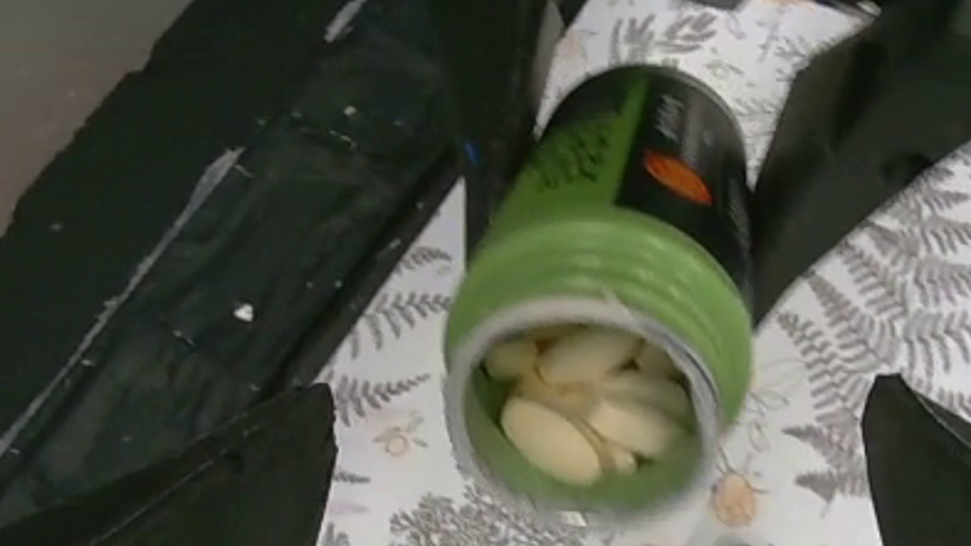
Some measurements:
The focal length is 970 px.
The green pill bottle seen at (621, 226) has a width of 5 cm.
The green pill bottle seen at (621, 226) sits 14 cm from the camera.
